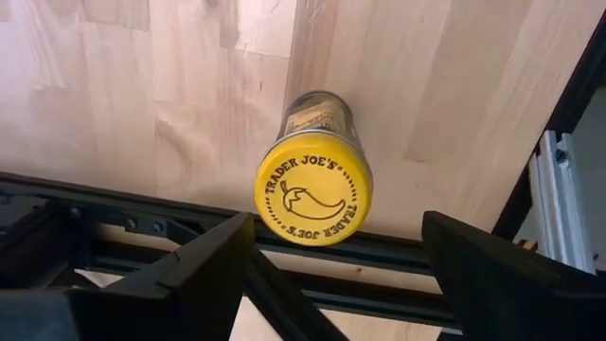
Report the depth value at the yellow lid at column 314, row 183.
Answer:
12.2 cm
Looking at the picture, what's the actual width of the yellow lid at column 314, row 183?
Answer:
4.6 cm
